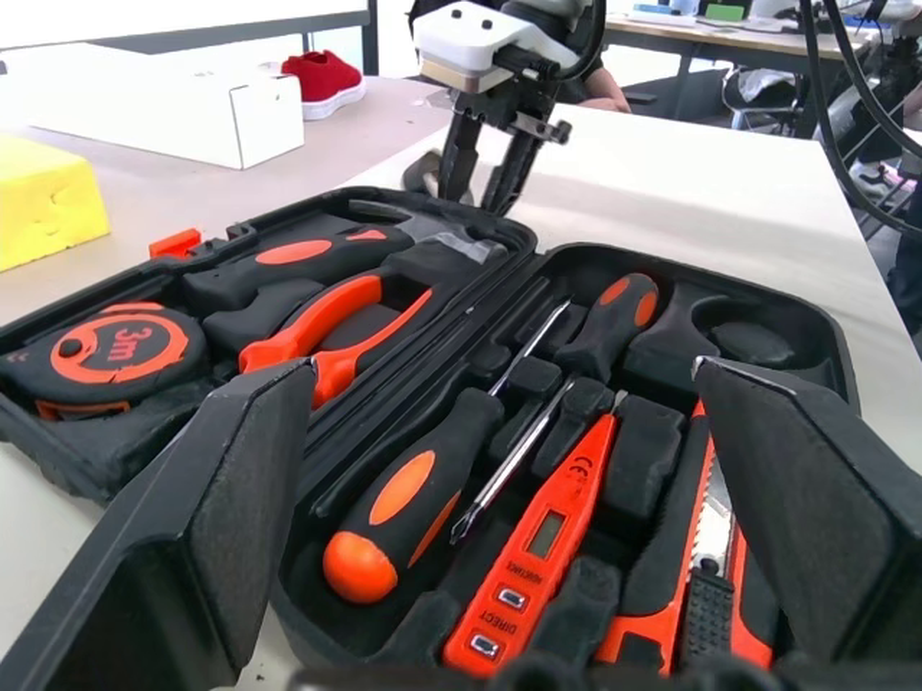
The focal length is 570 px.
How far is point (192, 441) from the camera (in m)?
0.07
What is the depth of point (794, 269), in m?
0.36
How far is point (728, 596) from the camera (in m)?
0.15
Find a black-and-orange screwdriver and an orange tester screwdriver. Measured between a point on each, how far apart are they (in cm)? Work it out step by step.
Black-and-orange screwdriver: pixel (395, 518), depth ≈ 15.9 cm
Orange tester screwdriver: pixel (497, 625), depth ≈ 13.8 cm
Offset across the image ≈ 3.4 cm
Depth offset = 15.9 - 13.8 = 2.1 cm
Distance = sqrt(offset across the image^2 + depth offset^2) = sqrt(3.4^2 + 2.1^2) = 4.0 cm
